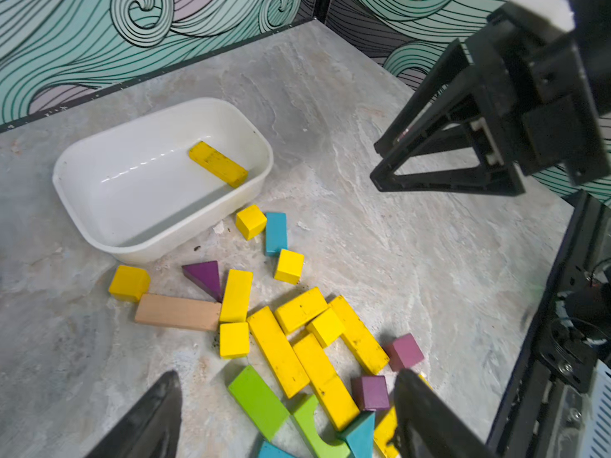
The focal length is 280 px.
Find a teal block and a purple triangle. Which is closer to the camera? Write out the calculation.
Teal block: at (357, 434), depth ~ 27.4 cm
Purple triangle: at (202, 272), depth ~ 32.6 cm
Compare the depths: 27.4 < 32.6
Answer: teal block
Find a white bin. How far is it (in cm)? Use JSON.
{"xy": [138, 196], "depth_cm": 38.7}
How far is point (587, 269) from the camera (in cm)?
47.3
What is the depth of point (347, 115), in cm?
55.7
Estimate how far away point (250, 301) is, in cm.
34.8
